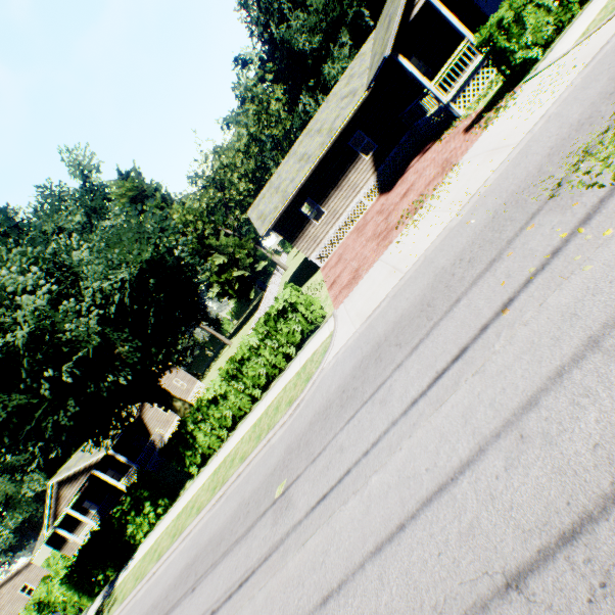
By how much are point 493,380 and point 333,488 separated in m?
3.39

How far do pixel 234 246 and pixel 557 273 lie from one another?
42006mm

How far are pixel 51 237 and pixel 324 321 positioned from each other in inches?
507

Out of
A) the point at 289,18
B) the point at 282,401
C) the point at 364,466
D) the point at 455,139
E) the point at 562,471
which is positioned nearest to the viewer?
the point at 562,471

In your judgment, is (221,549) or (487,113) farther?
(487,113)

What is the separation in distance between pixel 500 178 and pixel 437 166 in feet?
20.3

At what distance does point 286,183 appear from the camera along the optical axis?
2143 centimetres

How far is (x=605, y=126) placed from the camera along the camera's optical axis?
5811mm

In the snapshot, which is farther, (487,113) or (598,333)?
(487,113)

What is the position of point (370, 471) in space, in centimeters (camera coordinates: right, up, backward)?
(102, -266, -541)

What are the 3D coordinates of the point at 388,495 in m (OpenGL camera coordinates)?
(1.16, -2.69, -4.77)

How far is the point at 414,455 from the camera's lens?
484cm

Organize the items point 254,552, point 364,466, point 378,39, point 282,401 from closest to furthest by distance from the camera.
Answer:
point 364,466
point 254,552
point 282,401
point 378,39

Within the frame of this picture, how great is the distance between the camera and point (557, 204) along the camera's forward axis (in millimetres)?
5606

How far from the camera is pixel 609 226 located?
4.44m

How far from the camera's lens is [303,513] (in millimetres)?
6258

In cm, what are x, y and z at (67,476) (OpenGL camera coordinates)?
(-2002, -1410, -2718)

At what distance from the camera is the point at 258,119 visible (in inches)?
2080

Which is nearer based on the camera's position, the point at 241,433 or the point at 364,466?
the point at 364,466

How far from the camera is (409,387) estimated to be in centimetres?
590

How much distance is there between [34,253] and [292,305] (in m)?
9.50

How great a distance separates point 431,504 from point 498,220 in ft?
18.5

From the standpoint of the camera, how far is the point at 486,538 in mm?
3350
